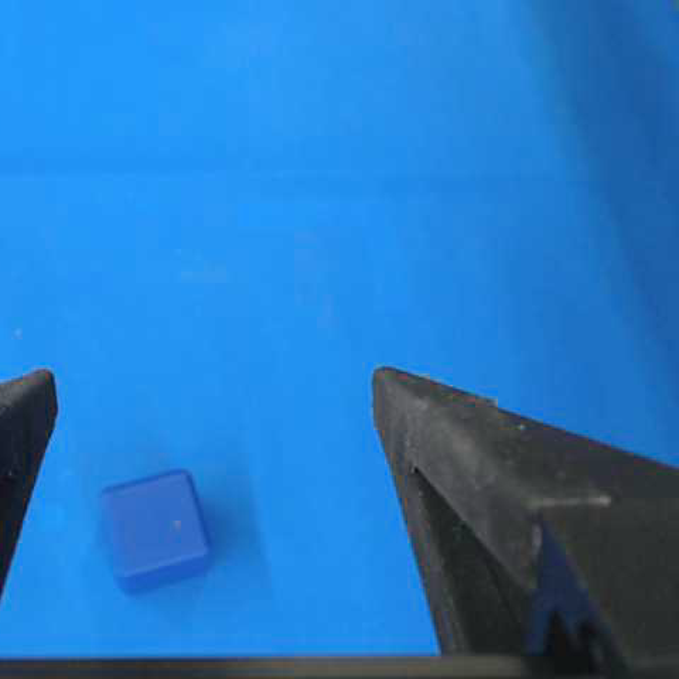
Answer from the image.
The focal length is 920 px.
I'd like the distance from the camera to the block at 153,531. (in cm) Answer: Approx. 37.7cm
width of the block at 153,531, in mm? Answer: Approx. 40mm
